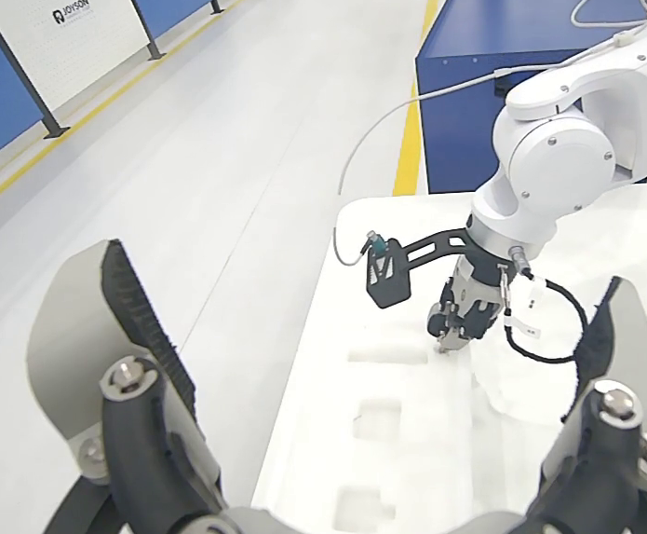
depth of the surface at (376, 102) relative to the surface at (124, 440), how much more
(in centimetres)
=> 240.3 cm.
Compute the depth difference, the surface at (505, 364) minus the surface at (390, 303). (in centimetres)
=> 10.7 cm.
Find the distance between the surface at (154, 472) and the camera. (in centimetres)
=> 7.5 cm.
